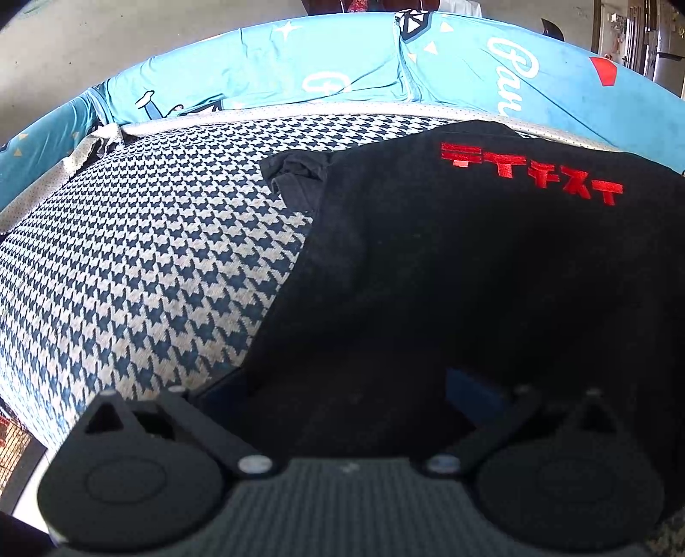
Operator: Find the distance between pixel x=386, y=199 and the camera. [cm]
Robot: Approximately 23.6 centimeters
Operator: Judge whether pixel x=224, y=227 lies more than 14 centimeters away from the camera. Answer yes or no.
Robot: Yes
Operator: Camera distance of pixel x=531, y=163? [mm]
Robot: Approximately 267 millimeters
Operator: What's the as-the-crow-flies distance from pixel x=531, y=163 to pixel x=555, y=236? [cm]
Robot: Approximately 10.9 centimeters
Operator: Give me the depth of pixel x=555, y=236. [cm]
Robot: Approximately 20.9 centimeters
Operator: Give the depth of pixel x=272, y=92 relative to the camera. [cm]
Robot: Approximately 44.3 centimeters
